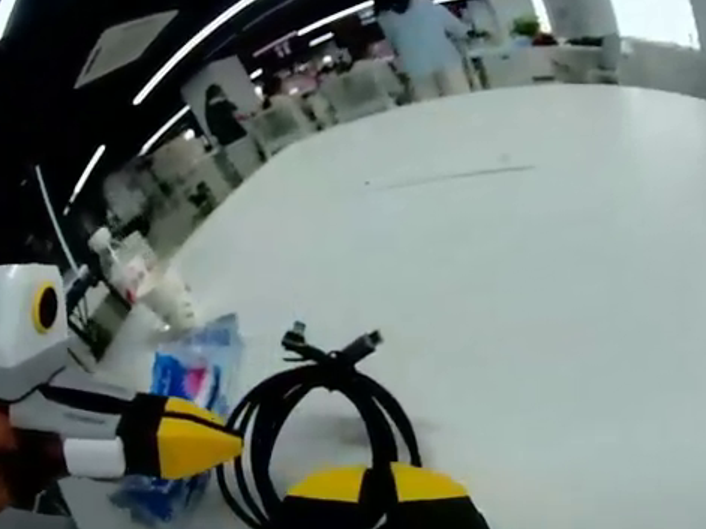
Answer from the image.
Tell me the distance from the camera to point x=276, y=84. I'd estimate 262.4cm.
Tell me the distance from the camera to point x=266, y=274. I'd estimate 37.9cm.
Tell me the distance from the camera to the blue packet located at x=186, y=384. I'd estimate 25.3cm.
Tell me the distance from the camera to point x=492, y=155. I'd estimate 39.9cm.
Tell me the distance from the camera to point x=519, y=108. I'd estimate 54.3cm.
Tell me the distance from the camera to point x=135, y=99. I'd estimate 344.2cm.
